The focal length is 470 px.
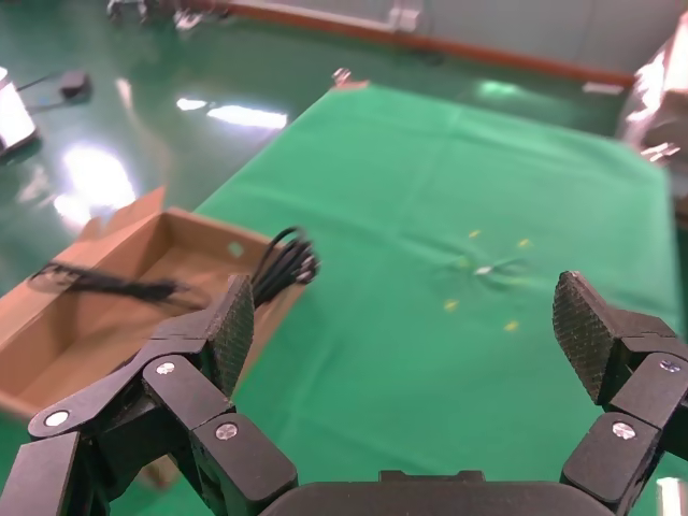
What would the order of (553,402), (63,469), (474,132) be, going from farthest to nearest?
(474,132)
(553,402)
(63,469)

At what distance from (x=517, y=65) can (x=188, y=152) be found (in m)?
1.96

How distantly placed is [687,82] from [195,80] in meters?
2.30

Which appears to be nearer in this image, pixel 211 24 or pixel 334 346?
pixel 334 346

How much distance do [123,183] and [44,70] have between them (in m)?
1.32

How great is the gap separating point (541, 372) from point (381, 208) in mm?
288

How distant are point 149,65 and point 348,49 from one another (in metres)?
1.17

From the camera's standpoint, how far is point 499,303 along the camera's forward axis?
0.49 meters

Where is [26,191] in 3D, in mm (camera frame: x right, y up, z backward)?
(-1251, 261, -1926)

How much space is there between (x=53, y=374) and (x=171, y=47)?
117.47 inches

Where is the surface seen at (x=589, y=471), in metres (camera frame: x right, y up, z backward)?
(0.040, -0.035, -0.073)

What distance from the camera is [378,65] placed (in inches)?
109.46

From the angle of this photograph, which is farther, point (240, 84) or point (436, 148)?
point (240, 84)

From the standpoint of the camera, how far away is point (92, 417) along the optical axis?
0.10 m

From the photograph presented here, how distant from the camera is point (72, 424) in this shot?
93 millimetres

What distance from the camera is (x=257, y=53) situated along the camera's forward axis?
2.89 m

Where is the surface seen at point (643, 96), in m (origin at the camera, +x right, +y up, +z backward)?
(1.166, 0.632, -1.741)

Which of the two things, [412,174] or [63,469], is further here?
[412,174]

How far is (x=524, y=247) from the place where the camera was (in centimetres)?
55.9

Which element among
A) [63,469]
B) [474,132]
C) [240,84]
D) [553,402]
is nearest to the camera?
[63,469]

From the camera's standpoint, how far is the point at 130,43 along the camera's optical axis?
3.00 meters

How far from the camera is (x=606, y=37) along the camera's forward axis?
2428 mm

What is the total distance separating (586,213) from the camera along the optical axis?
608 mm
